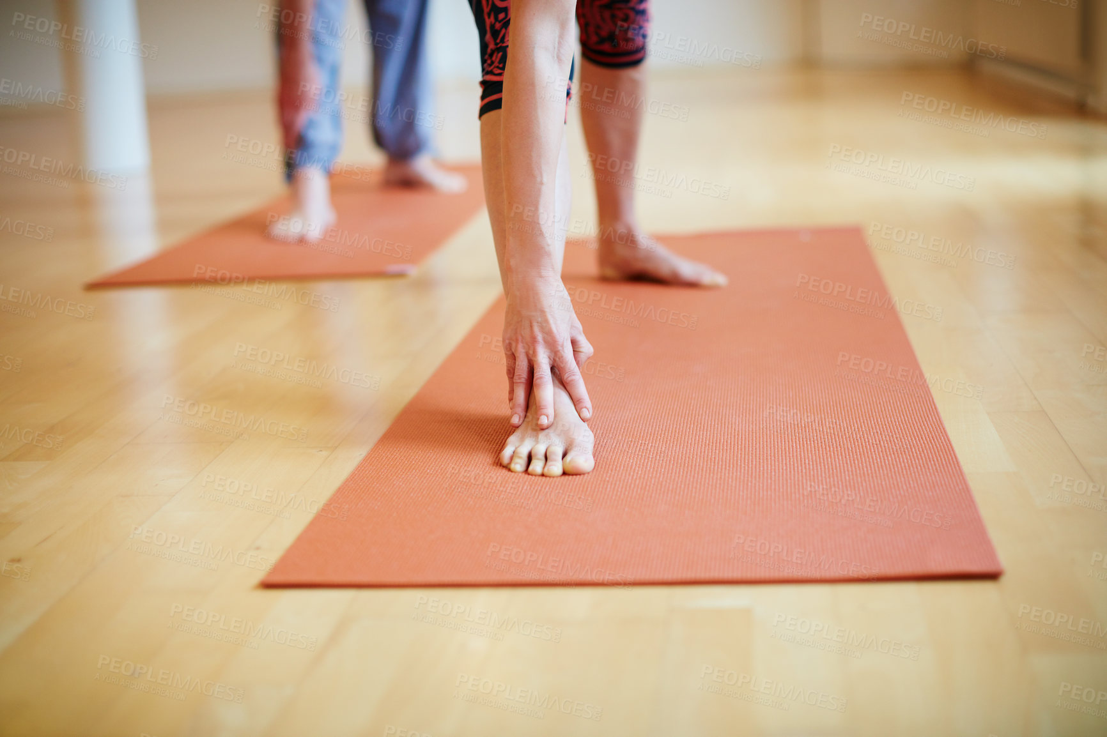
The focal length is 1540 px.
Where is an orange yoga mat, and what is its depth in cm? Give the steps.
Position in the image: (677, 444)
Edge pixels: (263, 582), (932, 400)
Apparent size = sqrt((932 - 263)**2 + (582 - 400)**2) = 693 px
Actual size ~ 67.0 cm
Distance = focal length * actual size / apparent size = 1540 * 67.0 / 693 = 148.9 cm
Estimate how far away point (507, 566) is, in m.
1.32
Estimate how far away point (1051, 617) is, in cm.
121.8
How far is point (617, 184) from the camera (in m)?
2.10
